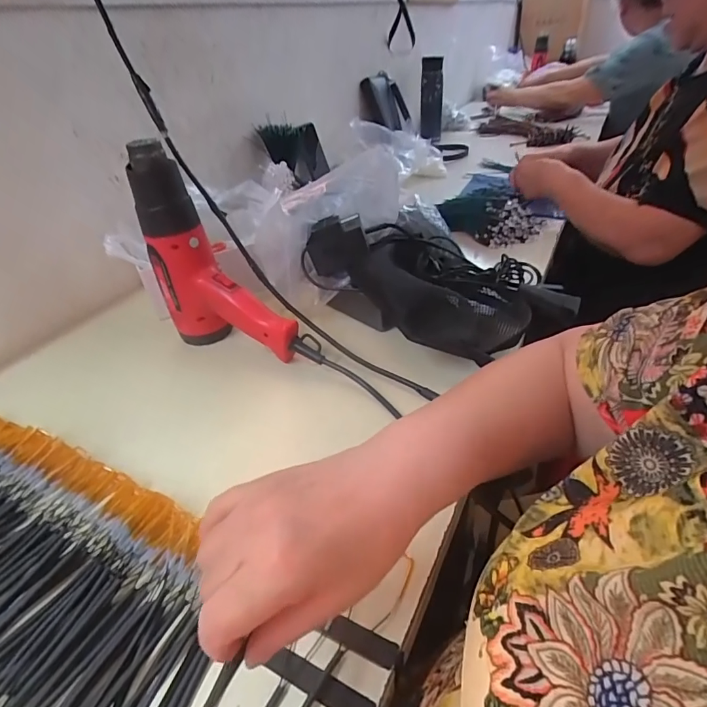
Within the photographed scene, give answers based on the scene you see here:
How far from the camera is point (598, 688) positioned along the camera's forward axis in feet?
0.551

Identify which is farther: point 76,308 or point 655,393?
point 76,308

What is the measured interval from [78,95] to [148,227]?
268 mm

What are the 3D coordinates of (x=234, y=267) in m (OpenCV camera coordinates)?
(-0.171, -0.123, 0.634)

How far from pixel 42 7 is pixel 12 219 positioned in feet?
0.844

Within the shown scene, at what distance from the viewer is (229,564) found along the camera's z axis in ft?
0.671

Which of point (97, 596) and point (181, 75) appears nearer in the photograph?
point (97, 596)

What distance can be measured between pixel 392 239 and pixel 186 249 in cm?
26.7

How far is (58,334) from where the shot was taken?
2.099 feet

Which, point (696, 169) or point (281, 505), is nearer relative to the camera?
point (281, 505)

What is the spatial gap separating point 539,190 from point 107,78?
27.90 inches

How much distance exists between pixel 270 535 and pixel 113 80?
0.661m

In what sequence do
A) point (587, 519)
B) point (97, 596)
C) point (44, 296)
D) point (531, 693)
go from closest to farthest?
point (531, 693) < point (587, 519) < point (97, 596) < point (44, 296)

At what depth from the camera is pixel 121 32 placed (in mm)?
665

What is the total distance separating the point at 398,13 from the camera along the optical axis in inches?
50.07

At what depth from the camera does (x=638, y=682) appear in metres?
0.161

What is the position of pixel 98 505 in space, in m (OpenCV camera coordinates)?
(-0.218, 0.130, 0.379)

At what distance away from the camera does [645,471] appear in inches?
8.57

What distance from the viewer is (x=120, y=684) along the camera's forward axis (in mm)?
274

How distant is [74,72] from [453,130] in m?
1.249

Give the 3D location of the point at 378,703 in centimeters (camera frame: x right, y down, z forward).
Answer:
(1.5, 20.5, 25.9)

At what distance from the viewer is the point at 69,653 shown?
0.290 m

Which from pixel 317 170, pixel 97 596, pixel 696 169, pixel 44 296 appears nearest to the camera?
pixel 97 596
